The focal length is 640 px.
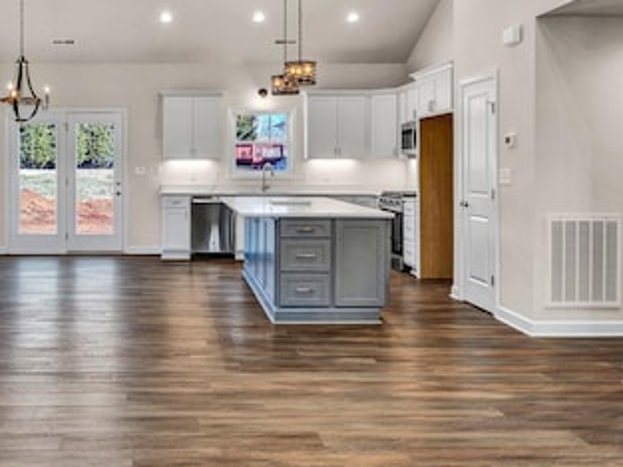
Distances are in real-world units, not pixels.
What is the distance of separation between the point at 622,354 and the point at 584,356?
28 cm

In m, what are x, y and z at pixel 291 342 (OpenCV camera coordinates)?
(-0.17, 0.77, 4.69)

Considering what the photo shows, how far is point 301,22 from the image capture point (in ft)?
27.4

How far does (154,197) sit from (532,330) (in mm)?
5641

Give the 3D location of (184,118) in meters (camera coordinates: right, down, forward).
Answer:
(-1.82, -1.65, 8.89)

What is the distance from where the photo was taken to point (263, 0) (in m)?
7.88

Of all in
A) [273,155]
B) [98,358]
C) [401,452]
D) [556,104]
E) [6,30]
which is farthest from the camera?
[273,155]

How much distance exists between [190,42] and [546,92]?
5148 mm

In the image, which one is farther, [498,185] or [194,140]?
[194,140]

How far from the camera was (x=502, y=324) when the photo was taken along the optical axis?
5.52 meters

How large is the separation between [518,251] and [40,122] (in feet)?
21.6

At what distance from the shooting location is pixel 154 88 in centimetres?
900

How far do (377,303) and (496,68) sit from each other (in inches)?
84.7

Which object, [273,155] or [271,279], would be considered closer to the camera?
[271,279]

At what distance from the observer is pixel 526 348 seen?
15.9 ft

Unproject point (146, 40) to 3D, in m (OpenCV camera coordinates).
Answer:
(-2.27, -2.67, 8.41)

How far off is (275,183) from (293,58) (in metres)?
1.81

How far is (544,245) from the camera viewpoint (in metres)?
5.15

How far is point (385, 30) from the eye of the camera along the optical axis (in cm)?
881

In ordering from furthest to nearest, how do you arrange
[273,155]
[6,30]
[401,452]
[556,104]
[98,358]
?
1. [273,155]
2. [6,30]
3. [556,104]
4. [98,358]
5. [401,452]

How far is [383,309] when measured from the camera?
572cm

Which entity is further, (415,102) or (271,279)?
(415,102)

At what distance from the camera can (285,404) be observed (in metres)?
3.46
